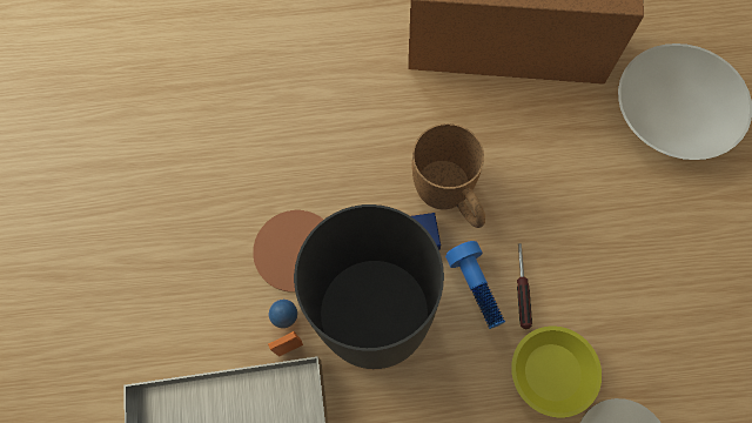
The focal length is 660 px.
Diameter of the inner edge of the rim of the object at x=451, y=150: 2.8 inches
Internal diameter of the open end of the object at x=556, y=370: 3.2 inches
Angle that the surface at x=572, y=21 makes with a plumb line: 0°
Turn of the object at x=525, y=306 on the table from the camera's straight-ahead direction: 4°
